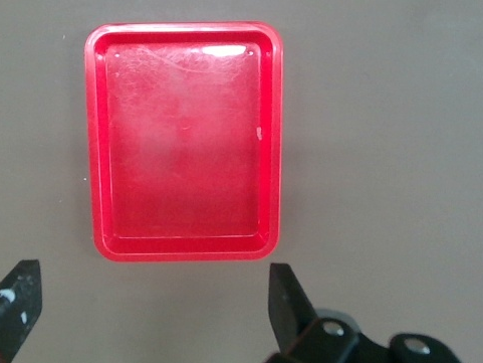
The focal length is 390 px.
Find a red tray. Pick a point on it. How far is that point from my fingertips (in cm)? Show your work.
Where the fingertips would meet: pixel (159, 271), depth ~ 16.4 cm
Red tray: pixel (184, 96), depth ~ 55.4 cm
Forward = object depth - fingertip depth = 55.4 - 16.4 = 39.0 cm
Right of the fingertips ~ 0.9 cm
Down from the fingertips ~ -10.8 cm
Straight-line distance = sqrt(forward**2 + right**2 + down**2) = sqrt(39.0**2 + 0.9**2 + (-10.8)**2) = 40.5 cm
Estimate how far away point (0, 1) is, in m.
0.538
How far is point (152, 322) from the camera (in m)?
0.600
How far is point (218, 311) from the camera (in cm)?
59.8
